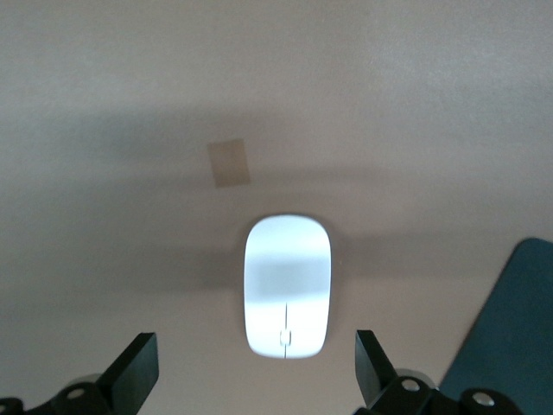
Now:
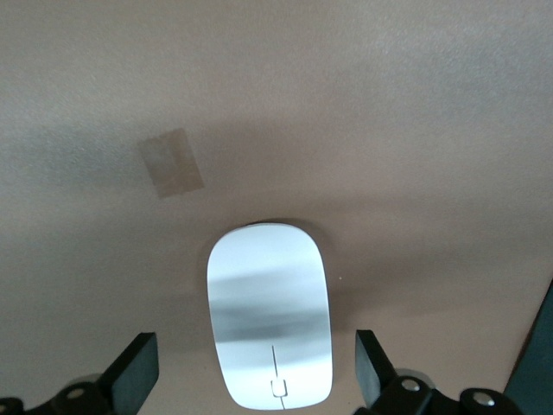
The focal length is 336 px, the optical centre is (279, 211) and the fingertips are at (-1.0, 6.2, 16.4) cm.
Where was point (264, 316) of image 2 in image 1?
[284, 282]
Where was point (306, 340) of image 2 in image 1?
[311, 303]
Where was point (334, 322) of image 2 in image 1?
[333, 294]
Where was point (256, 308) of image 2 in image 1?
[278, 277]
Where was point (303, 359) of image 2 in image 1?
[307, 316]
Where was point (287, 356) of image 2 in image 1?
[296, 312]
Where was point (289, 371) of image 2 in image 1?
[295, 324]
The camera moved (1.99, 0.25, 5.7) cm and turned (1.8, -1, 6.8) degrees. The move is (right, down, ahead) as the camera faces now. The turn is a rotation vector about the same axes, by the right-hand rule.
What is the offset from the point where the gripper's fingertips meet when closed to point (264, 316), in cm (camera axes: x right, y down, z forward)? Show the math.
Same point in image 1: (284, 282)
Lens distortion: small
With the camera's turn undone = (284, 282) rotated by (-1.8, 1, -6.8) degrees = (299, 292)
Parallax in x = 299 - 264 = 35 px
Pixels from centre = 299 - 279 = 20 px
Depth = (focal length * move right - pixels from centre * move ahead) / parallax = (336 * 1.99 - 20 * 5.7) / 35 = (668.64 - 114) / 35 = 554.64 / 35 = 15.8 cm
Right of the camera = (x - centre x) * depth / focal length = (264 - 279) * 15.8 / 336 = -0.7 cm
Down from the camera = (y - centre y) * depth / focal length = (316 - 211) * 15.8 / 336 = 4.9 cm
Offset = (right, down, depth) - fingertips = (-0.7, 4.9, 15.8) - (-1.0, 6.2, 16.4) = (0.3, -1.3, -0.6) cm
Would closing now pinch that exact spot? maybe
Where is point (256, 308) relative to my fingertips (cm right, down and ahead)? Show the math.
Same point in image 1: (278, 277)
Lens distortion: small
With the camera's turn undone = (278, 277) rotated by (-1.8, 1, -6.8) degrees = (292, 287)
Parallax in x = 292 - 256 = 36 px
Pixels from centre = 292 - 279 = 13 px
Depth = (focal length * move right - pixels from centre * move ahead) / parallax = (336 * 1.99 - 13 * 5.7) / 36 = (668.64 - 74.1) / 36 = 594.54 / 36 = 16.5 cm
Right of the camera = (x - centre x) * depth / focal length = (256 - 279) * 16.5 / 336 = -1.1 cm
Down from the camera = (y - centre y) * depth / focal length = (308 - 211) * 16.5 / 336 = 4.8 cm
Offset = (right, down, depth) - fingertips = (-1.1, 4.8, 16.5) - (-1.0, 6.2, 16.4) = (-0.1, -1.4, 0.1) cm
Would closing now pinch that exact spot? maybe
